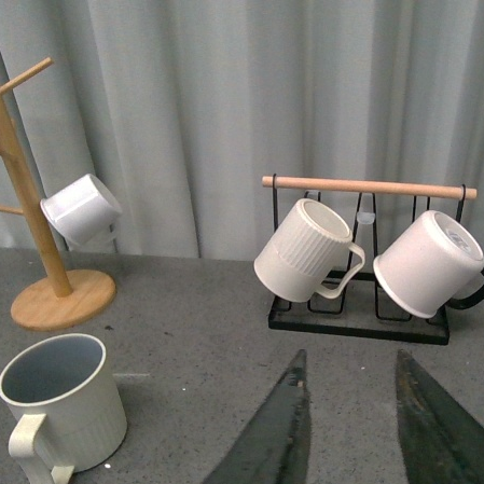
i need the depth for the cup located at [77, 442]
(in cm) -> Looks like 35.3 centimetres.
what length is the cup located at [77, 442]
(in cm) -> That's around 11.7 centimetres.
